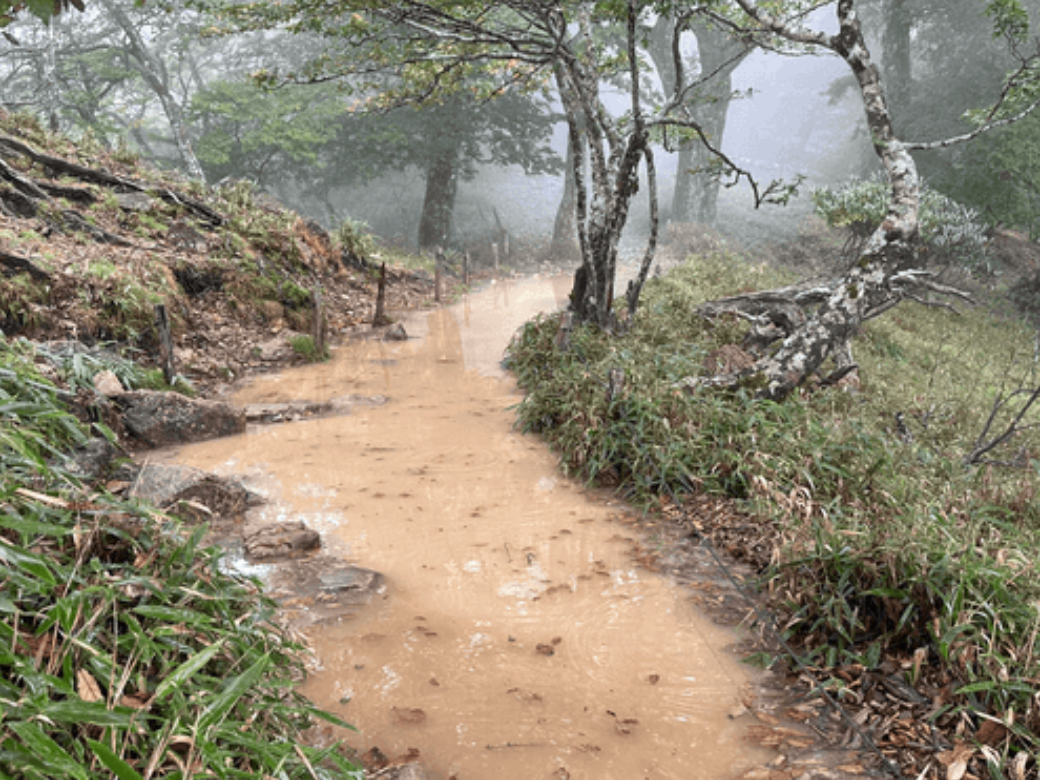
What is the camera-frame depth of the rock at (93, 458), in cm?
437.9
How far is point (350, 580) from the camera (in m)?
4.180
